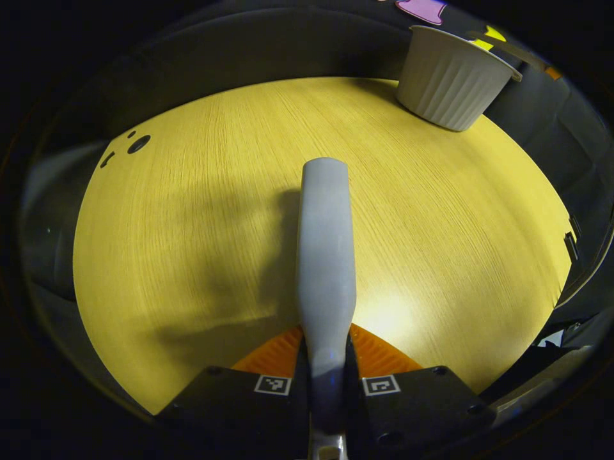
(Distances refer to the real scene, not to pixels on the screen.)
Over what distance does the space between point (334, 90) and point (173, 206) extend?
331 millimetres

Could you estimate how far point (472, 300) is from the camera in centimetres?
14.9

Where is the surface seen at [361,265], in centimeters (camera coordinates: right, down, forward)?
(4.6, 3.4, 16.6)

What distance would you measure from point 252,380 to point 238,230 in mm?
139

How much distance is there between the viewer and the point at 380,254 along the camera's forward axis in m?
0.170

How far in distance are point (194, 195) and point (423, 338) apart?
0.275m

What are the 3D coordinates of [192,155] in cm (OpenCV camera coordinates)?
(-14.6, -10.6, 21.4)

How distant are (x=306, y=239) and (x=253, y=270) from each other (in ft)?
0.228

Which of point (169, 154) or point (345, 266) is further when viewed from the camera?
point (169, 154)

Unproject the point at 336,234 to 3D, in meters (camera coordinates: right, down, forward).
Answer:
(0.017, 0.003, 0.118)

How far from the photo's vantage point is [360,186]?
0.647ft

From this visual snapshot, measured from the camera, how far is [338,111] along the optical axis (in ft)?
0.827

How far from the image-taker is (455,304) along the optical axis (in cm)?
14.9

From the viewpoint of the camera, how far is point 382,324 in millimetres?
146

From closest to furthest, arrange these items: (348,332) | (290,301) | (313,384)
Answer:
(313,384) < (348,332) < (290,301)

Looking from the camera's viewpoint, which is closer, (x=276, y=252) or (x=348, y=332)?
(x=348, y=332)

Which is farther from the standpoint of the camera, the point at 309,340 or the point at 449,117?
the point at 449,117

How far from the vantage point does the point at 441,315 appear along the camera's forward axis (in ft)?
0.479

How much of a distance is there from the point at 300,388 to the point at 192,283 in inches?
5.38

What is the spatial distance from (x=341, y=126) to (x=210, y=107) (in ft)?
0.761

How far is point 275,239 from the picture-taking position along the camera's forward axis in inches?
6.83

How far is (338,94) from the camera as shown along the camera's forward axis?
0.276m

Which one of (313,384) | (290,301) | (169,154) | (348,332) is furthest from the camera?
(169,154)
